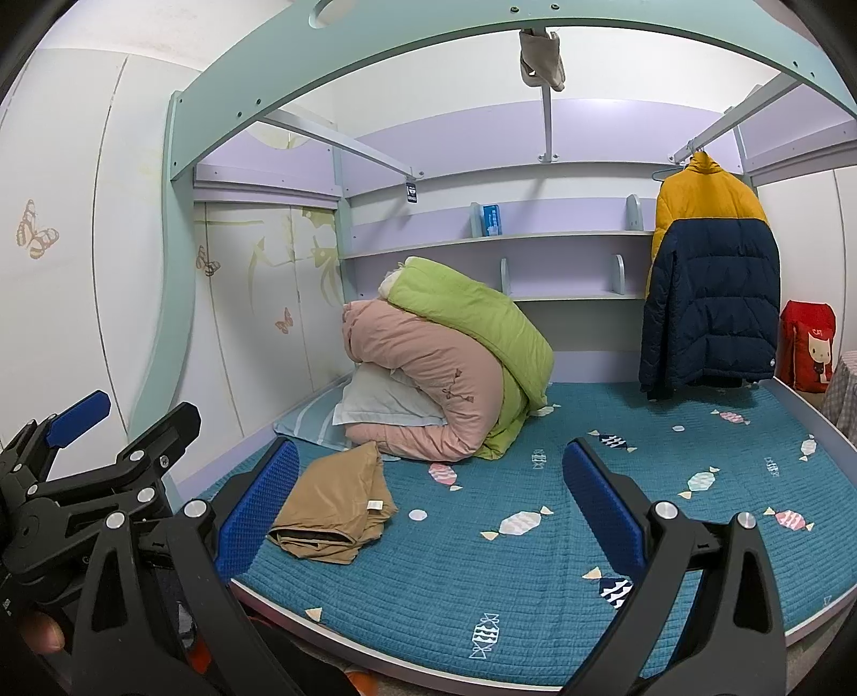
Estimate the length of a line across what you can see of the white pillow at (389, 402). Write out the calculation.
True span ~ 15.8 cm
Opposite edges: (389, 424), (390, 371)
Span in pixels = sqrt((390 - 389)**2 + (424 - 371)**2) = 53 px
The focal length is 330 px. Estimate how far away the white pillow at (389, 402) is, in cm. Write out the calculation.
Depth = focal length * true span / span in pixels = 330 * 15.8 / 53 = 98.4 cm
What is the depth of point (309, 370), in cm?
126.7
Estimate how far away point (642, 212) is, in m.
0.949
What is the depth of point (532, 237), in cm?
110.8
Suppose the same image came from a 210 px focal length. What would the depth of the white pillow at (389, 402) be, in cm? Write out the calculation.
Depth = focal length * true span / span in pixels = 210 * 15.8 / 53 = 62.6 cm
